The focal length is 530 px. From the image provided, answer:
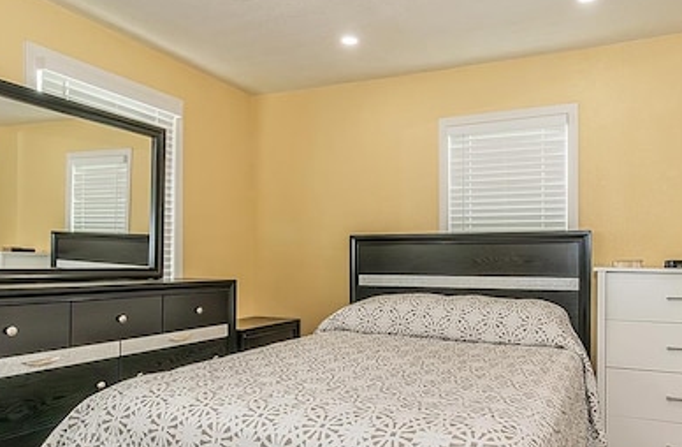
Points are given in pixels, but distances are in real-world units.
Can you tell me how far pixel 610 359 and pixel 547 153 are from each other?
1344 mm

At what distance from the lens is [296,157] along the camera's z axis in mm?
4262

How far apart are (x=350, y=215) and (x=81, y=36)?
193cm

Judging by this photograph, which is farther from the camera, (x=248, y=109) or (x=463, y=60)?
(x=248, y=109)

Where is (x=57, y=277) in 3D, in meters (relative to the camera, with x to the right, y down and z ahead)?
(-1.45, 0.29, 2.91)

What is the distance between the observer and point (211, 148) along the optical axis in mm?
4075

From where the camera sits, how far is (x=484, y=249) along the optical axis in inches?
130

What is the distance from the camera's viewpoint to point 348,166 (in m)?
4.03

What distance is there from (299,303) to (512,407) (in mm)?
2780

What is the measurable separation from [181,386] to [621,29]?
2912 millimetres

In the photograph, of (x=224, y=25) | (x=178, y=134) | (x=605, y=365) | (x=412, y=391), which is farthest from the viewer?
(x=178, y=134)

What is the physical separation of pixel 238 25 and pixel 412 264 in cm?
176

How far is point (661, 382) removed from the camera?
2524mm

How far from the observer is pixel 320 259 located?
410 centimetres

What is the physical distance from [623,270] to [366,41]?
199 cm

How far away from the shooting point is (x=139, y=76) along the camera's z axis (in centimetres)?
349

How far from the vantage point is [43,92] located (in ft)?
9.65

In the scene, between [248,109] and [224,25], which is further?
[248,109]

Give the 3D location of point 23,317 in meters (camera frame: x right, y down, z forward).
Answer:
(-1.29, 0.40, 2.31)

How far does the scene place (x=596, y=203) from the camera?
3.13 m

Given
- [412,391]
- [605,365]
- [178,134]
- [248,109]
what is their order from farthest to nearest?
[248,109]
[178,134]
[605,365]
[412,391]

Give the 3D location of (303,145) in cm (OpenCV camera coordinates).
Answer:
(-27, -59, 424)

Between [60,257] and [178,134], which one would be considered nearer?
[60,257]
